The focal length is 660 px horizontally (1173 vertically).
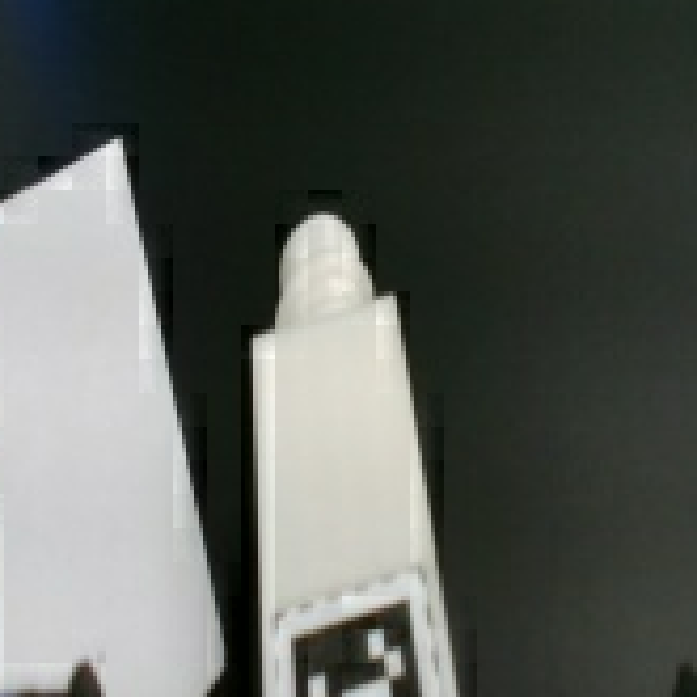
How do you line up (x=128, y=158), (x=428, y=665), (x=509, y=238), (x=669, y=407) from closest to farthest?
(x=428, y=665) → (x=669, y=407) → (x=509, y=238) → (x=128, y=158)

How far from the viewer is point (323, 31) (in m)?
0.24

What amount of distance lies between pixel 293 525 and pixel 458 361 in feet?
0.22

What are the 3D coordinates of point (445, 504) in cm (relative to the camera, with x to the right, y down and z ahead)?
(2.2, 2.0, 15.3)

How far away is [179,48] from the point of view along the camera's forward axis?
0.25 m

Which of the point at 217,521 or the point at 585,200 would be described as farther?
the point at 585,200

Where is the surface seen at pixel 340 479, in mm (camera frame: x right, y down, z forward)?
(-2, 14, 122)

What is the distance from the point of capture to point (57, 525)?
0.16 m

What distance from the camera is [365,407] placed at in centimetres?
12.8

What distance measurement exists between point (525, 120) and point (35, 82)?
175 millimetres

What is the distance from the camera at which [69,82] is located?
246mm

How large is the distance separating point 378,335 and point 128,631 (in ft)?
0.22

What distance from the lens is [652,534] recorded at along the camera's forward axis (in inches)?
5.67

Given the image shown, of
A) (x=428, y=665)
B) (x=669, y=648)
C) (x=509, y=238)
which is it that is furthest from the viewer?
(x=509, y=238)

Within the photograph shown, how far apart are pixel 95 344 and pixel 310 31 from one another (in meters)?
0.10

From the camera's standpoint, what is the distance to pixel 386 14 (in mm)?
241

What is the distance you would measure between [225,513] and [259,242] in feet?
0.18

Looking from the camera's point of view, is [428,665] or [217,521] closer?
[428,665]

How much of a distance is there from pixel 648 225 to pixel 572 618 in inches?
2.99

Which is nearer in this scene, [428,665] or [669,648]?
[428,665]

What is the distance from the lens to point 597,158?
19.7 cm

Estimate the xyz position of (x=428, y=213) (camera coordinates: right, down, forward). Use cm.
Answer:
(2.3, -2.2, 19.5)

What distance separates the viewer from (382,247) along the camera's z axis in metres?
0.19
